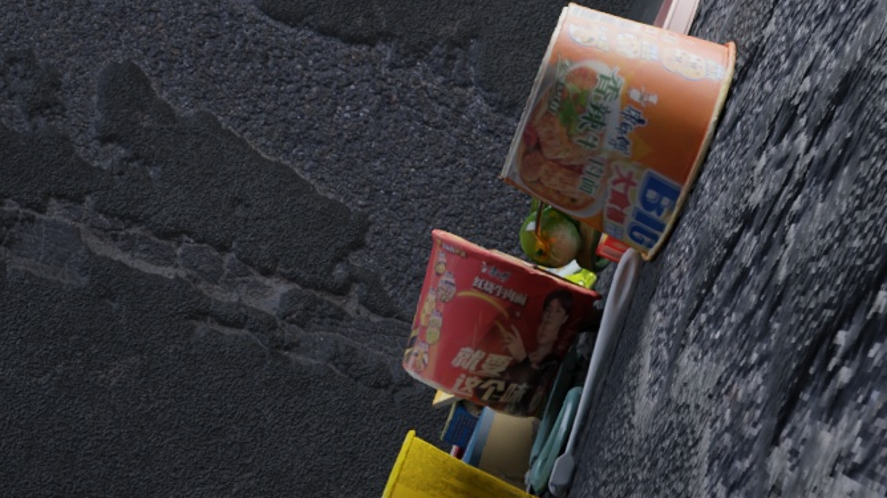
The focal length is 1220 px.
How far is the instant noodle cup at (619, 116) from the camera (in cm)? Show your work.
Endpoints: (653, 26), (580, 222)
Real span ≈ 13.5 cm
Apparent span = √((653 - 580)² + (222 - 26)²) = 209 px
Distance from the camera = focal length × real span / apparent span = 1220 × 13.5 / 209 = 78.8 cm
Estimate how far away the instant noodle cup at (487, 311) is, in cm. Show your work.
Endpoints: (429, 256), (592, 316)
Real span ≈ 13.2 cm
Apparent span = √((592 - 429)² + (316 - 256)²) = 174 px
Distance from the camera = focal length × real span / apparent span = 1220 × 13.2 / 174 = 92.6 cm
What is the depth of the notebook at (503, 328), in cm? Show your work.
Endpoints: (426, 266), (587, 318)
Real span ≈ 16.8 cm
Apparent span = √((587 - 426)² + (318 - 266)²) = 169 px
Distance from the camera = focal length × real span / apparent span = 1220 × 16.8 / 169 = 121.3 cm
